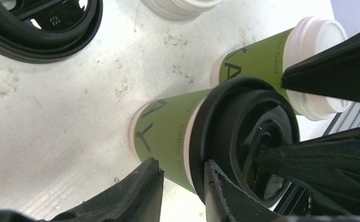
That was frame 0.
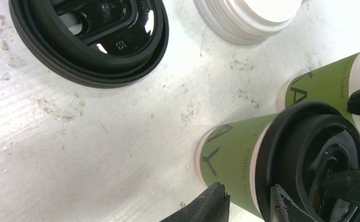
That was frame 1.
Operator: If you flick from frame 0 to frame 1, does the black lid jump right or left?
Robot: right
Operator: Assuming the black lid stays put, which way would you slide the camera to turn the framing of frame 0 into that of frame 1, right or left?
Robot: left
